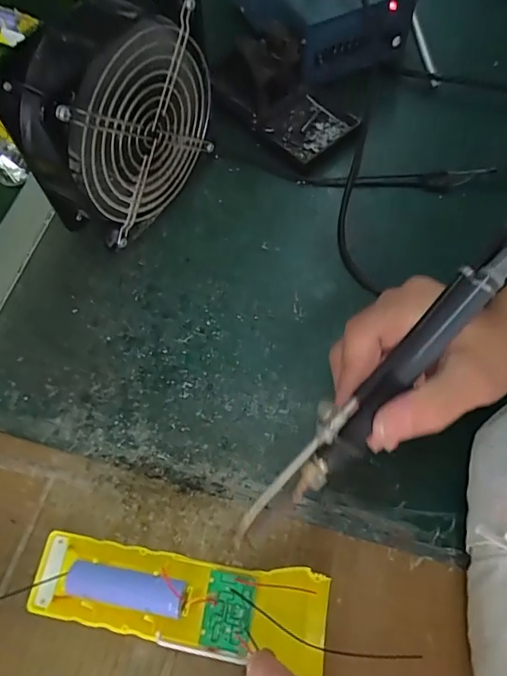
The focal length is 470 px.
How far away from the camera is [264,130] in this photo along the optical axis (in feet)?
1.340

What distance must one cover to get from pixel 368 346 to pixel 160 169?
0.720 feet

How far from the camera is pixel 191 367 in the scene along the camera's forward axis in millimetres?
339

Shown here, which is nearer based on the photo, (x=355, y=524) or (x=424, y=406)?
(x=424, y=406)

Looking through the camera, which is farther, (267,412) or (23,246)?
(23,246)

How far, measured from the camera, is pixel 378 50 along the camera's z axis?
0.404m

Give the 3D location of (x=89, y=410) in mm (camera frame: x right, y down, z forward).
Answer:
(-113, 50, 324)

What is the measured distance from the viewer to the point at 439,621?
0.271 metres

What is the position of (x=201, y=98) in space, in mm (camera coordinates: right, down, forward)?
(-38, -174, 341)

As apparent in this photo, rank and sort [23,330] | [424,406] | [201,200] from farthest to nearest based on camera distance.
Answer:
[201,200], [23,330], [424,406]

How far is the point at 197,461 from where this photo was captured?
12.28 inches

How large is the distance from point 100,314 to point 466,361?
25.0cm

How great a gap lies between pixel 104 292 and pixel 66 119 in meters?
0.135

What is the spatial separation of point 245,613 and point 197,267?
236 millimetres

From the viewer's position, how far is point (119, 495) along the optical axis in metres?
0.296

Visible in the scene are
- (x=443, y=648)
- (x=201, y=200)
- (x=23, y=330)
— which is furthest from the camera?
(x=201, y=200)

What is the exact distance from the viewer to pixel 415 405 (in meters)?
0.221

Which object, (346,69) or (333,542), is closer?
(333,542)

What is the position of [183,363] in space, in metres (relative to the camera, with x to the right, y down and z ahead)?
(-0.051, 0.018, 0.340)

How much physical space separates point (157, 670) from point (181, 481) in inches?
3.92

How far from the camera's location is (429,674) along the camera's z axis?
0.860ft

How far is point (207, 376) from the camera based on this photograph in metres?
0.337

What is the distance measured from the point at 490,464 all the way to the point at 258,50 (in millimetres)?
326
